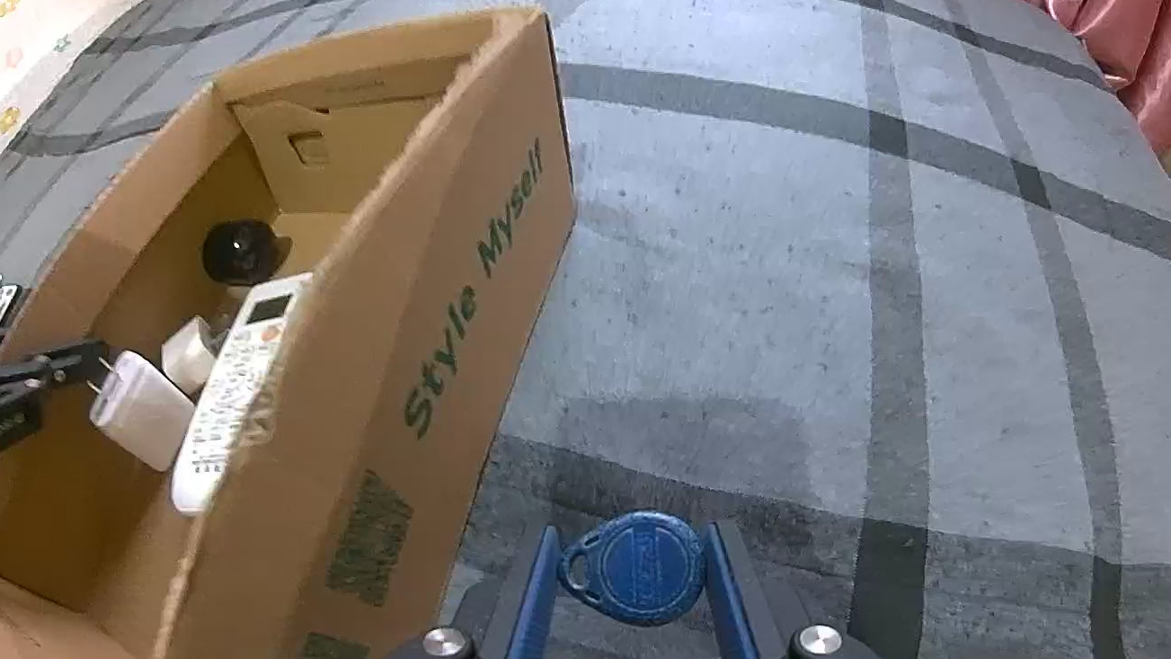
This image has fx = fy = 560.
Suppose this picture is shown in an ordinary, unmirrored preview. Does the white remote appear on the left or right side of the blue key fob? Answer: left
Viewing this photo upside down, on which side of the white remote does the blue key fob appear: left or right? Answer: left
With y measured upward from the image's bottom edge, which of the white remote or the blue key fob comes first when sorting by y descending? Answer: the white remote
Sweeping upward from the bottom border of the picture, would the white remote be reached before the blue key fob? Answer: no
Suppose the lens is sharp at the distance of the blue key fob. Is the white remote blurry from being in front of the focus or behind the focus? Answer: behind the focus
